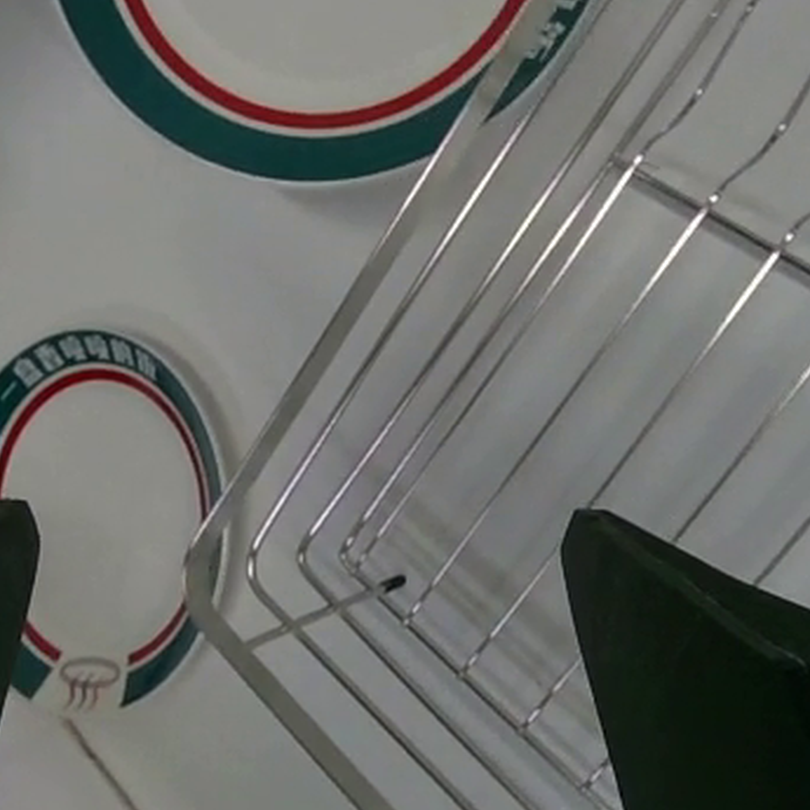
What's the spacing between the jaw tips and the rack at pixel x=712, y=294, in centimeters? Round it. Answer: Approximately 25cm.
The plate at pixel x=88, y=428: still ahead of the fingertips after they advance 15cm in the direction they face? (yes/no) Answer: Yes.
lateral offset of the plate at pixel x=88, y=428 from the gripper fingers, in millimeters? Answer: Approximately 114mm to the left.
